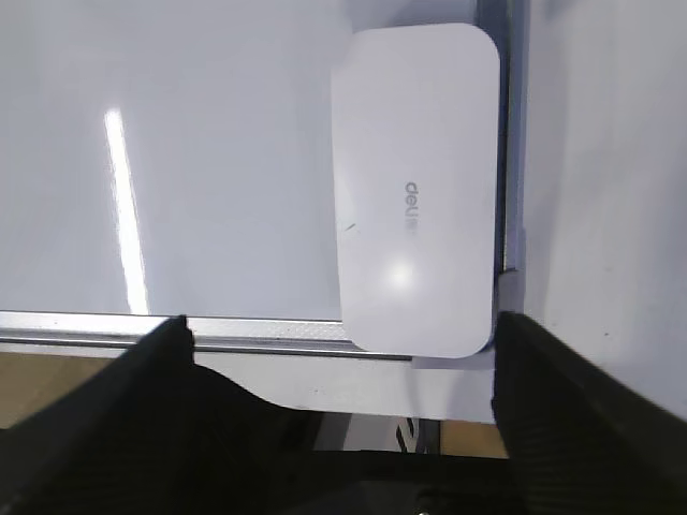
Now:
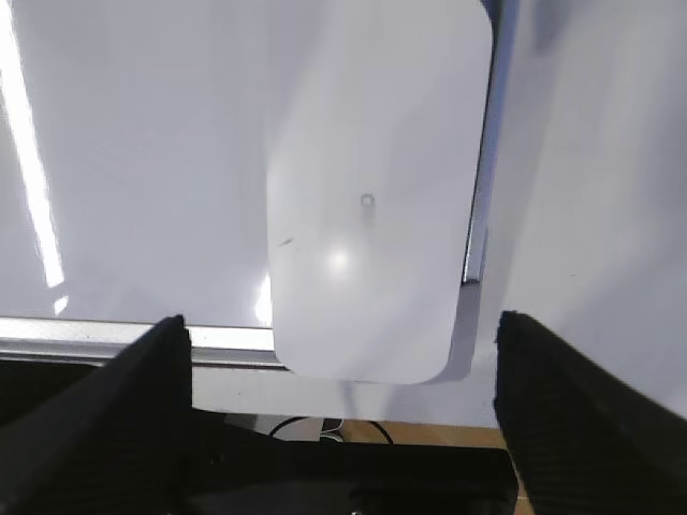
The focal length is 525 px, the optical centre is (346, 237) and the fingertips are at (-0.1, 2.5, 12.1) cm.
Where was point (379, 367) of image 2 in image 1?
[431, 341]
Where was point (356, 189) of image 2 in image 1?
[402, 181]
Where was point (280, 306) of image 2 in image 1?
[348, 284]
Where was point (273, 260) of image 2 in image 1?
[340, 243]
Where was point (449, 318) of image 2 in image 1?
[486, 297]
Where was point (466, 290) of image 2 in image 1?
[504, 277]
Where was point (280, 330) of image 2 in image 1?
[349, 311]
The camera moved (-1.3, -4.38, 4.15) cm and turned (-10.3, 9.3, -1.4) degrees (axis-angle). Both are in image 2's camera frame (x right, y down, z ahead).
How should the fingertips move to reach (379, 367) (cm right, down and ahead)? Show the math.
Match in image 1: (431, 341)
Lens distortion: small
Without the rotation = (431, 341) rotated by (10.3, -9.3, 1.4) degrees = (343, 245)
Disparity in y = 245 - 367 = -122 px
Pixels from centre = 245 - 237 = 8 px
Depth = (focal length * move down - pixels from centre * move ahead) / disparity = (525 * (-4.38) - 8 * 4.15) / (-122) = (-2299.5 - 33.2) / (-122) = -2332.7 / (-122) = 19.1 cm
Right of the camera = (x - centre x) * depth / focal length = (379 - 346) * 19.1 / 525 = 1.2 cm
Down from the camera = (y - centre y) * depth / focal length = (367 - 237) * 19.1 / 525 = 4.7 cm
Offset = (right, down, depth) - fingertips = (1.2, 4.7, 19.1) - (-0.1, 2.5, 12.1) = (1.3, 2.2, 7.0) cm
Is that point where the fingertips would close? no
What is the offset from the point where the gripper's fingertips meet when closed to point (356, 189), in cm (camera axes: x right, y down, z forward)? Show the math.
Match in image 1: (402, 181)
Lens distortion: small
Without the rotation = (402, 181) rotated by (10.3, -9.3, 1.4) degrees = (319, 83)
Disparity in y = 83 - 189 = -106 px
Pixels from centre = 83 - 237 = -154 px
Depth = (focal length * move down - pixels from centre * move ahead) / disparity = (525 * (-4.38) - (-154) * 4.15) / (-106) = (-2299.5 - (-639.1)) / (-106) = -1660.4 / (-106) = 15.7 cm
Right of the camera = (x - centre x) * depth / focal length = (356 - 346) * 15.7 / 525 = 0.3 cm
Down from the camera = (y - centre y) * depth / focal length = (189 - 237) * 15.7 / 525 = -1.4 cm
Offset = (right, down, depth) - fingertips = (0.3, -1.4, 15.7) - (-0.1, 2.5, 12.1) = (0.4, -3.9, 3.6) cm
Is that point where the fingertips would close? no
